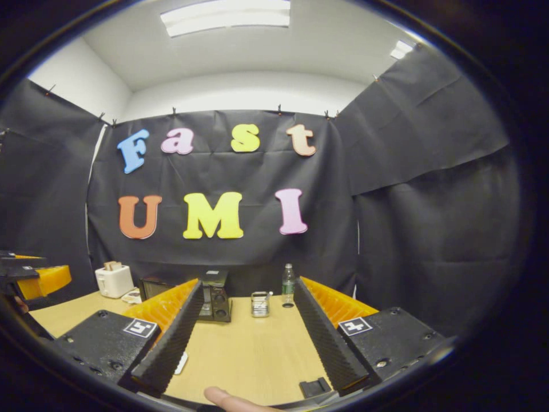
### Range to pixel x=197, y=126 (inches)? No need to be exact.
44 in

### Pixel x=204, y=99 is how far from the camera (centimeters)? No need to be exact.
131 cm

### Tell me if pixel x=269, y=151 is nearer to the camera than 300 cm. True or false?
true

